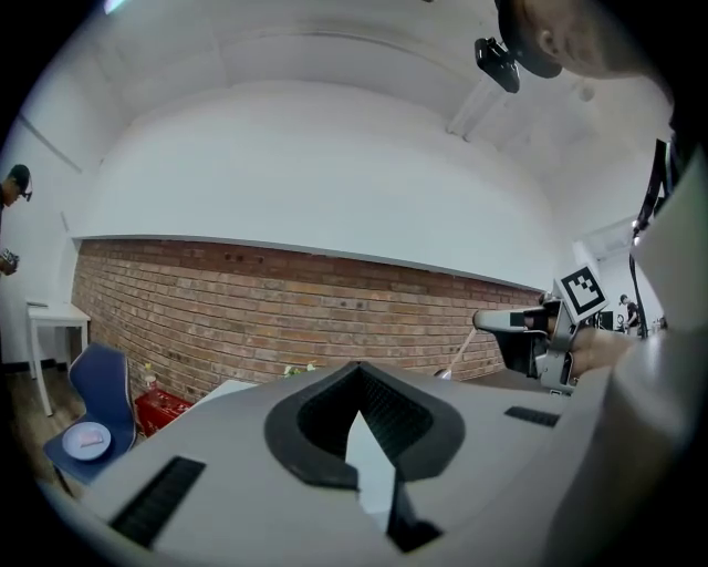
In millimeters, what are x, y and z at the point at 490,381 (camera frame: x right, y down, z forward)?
(898, 649, 807)

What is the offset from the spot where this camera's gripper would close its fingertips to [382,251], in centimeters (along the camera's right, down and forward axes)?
(12.7, -19.3, 64.5)

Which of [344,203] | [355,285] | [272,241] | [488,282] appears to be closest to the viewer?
[272,241]

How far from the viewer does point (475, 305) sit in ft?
3.207

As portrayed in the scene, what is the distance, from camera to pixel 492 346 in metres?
0.964

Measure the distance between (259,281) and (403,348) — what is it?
32.46 inches

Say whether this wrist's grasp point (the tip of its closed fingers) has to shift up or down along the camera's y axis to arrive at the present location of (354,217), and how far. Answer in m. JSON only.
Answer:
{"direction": "up", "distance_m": 0.357}

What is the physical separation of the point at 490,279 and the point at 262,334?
53.73 inches

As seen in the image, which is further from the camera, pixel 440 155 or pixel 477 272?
pixel 440 155

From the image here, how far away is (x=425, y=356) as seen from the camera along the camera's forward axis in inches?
33.87

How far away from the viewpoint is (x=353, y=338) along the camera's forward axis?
809 millimetres

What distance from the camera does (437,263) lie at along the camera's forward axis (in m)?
0.805

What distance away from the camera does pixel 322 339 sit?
78.3 cm

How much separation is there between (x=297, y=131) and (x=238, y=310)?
3.571 feet

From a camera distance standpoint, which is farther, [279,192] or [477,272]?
[477,272]

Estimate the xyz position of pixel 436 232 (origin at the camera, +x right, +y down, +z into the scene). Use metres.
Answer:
(0.455, -0.273, 0.833)

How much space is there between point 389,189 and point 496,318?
0.832 metres

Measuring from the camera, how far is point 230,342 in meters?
0.697

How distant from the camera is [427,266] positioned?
32.05 inches

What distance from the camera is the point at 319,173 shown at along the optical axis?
0.759 m

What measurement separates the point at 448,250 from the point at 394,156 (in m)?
0.657

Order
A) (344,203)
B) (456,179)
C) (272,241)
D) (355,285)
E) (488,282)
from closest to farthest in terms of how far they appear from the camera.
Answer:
(272,241) → (344,203) → (355,285) → (456,179) → (488,282)

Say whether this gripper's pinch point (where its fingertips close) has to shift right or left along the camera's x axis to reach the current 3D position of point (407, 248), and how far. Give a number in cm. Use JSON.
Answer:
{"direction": "right", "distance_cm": 25.9}

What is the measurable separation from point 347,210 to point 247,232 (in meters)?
0.473

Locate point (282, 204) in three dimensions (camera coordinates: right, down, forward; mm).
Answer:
(-327, -363, 704)

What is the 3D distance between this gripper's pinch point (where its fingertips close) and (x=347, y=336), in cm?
73.0

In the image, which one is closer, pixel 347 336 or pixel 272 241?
pixel 272 241
